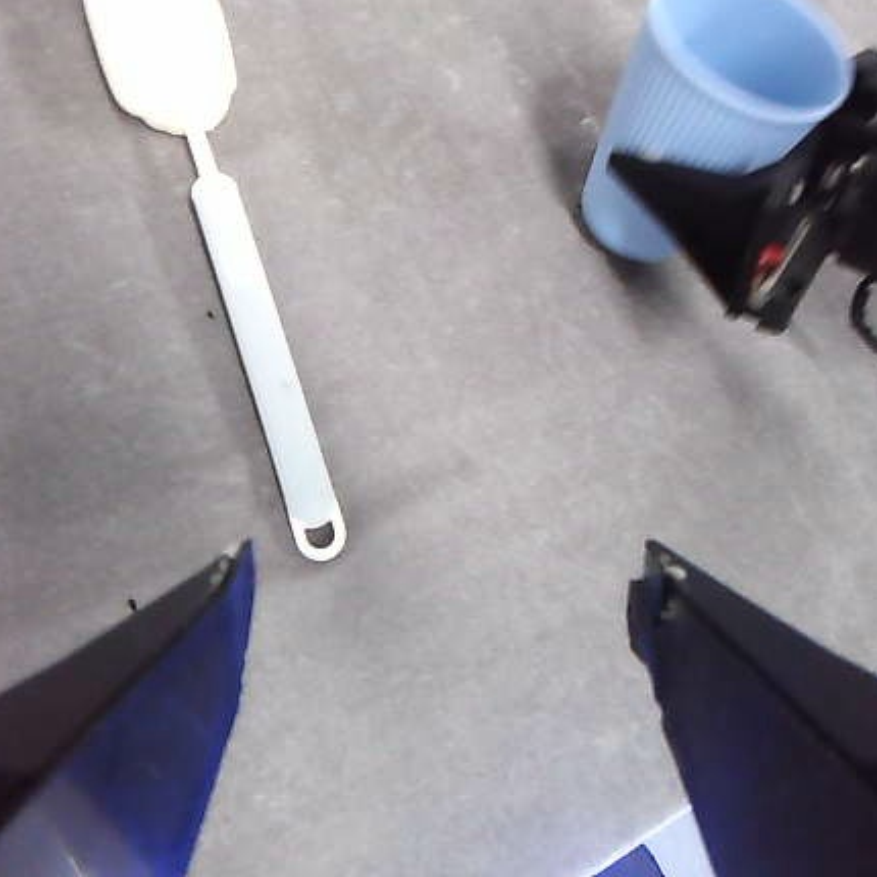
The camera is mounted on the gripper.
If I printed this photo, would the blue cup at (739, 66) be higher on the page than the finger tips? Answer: Yes.
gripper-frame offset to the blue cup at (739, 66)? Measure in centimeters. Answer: Move the gripper 12.8 centimeters to the right, 6.1 centimeters up and 33.1 centimeters forward.
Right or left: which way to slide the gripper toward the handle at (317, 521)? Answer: That's left.
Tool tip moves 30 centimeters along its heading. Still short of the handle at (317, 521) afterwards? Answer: No.
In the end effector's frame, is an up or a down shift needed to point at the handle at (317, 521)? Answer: In the tool frame, pointing straight at the handle at (317, 521) requires the gripper to move down.
